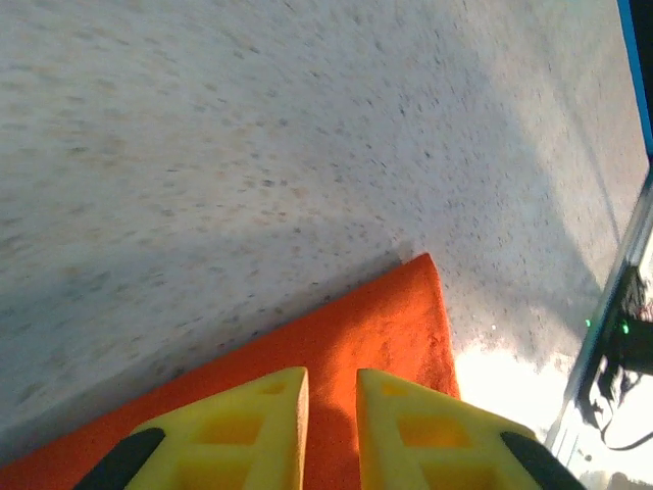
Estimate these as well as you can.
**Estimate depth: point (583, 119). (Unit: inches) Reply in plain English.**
Point (583, 119) is at a depth of 15.3 in.

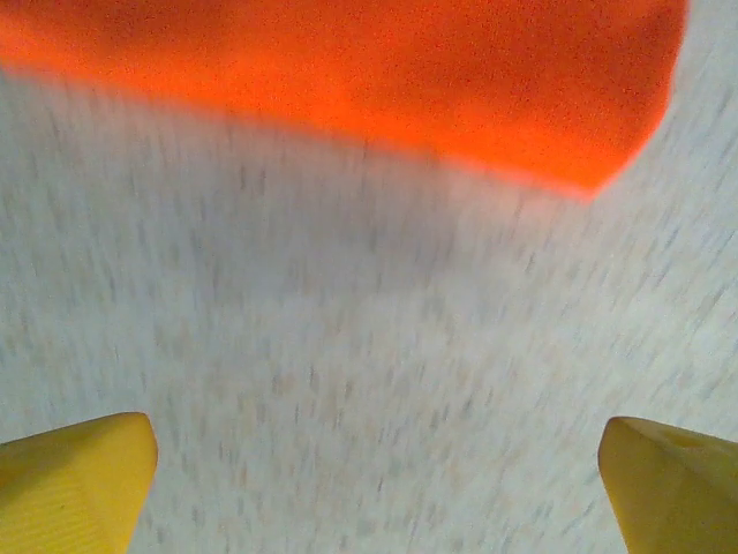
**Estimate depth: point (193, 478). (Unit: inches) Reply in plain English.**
Point (193, 478) is at a depth of 5.9 in.

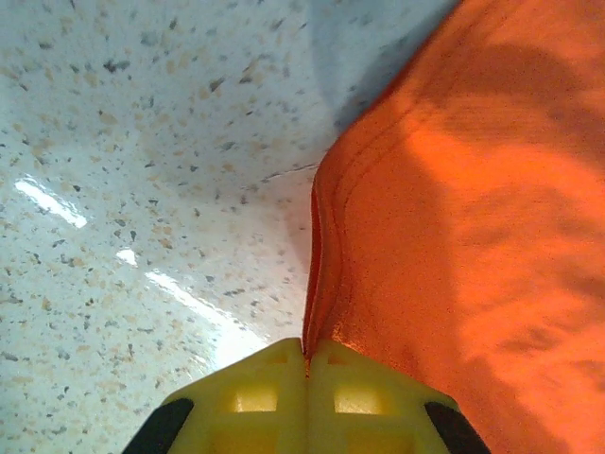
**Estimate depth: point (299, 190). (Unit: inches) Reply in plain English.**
Point (299, 190) is at a depth of 4.8 in.

